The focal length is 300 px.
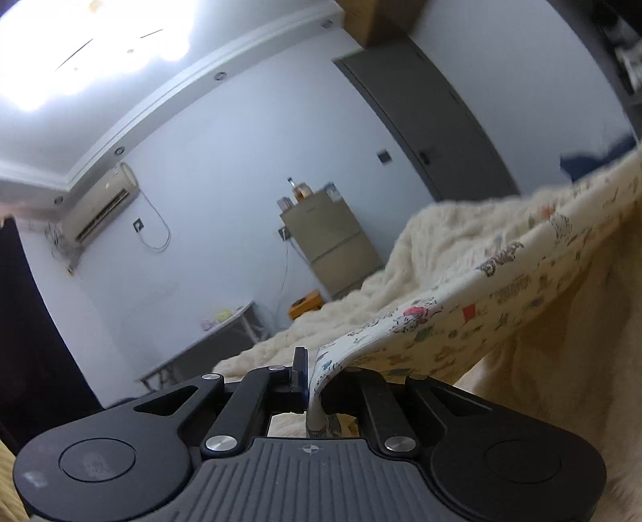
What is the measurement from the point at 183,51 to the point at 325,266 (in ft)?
6.798

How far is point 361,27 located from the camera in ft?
6.059

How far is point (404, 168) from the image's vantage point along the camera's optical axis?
221.2cm

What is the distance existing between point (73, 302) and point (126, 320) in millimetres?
545

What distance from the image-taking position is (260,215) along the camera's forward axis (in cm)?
225.9

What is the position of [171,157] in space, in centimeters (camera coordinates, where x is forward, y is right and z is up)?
(222.1, -122.1, 110.8)

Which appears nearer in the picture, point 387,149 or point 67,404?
point 67,404

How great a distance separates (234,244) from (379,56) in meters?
2.110

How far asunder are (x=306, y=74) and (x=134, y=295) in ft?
7.932

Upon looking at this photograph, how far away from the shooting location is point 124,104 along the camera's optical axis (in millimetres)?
1846

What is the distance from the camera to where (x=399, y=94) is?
2116 mm

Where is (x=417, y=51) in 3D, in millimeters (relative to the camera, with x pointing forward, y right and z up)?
(2065, 959, 2179)

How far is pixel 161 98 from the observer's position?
1.967 meters

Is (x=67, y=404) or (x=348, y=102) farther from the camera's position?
(x=348, y=102)

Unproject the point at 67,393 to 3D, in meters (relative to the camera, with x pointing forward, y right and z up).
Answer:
(1.390, -1.596, -0.688)

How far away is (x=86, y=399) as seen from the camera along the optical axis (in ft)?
5.035

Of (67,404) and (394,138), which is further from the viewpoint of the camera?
(394,138)

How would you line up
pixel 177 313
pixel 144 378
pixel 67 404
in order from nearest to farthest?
pixel 67 404 < pixel 144 378 < pixel 177 313

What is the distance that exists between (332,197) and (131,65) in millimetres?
1926

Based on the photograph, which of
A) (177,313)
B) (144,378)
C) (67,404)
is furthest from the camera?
(177,313)

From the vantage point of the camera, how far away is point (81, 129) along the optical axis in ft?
5.684

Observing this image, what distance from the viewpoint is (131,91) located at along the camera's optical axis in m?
1.766

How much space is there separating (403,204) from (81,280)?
3.000 metres
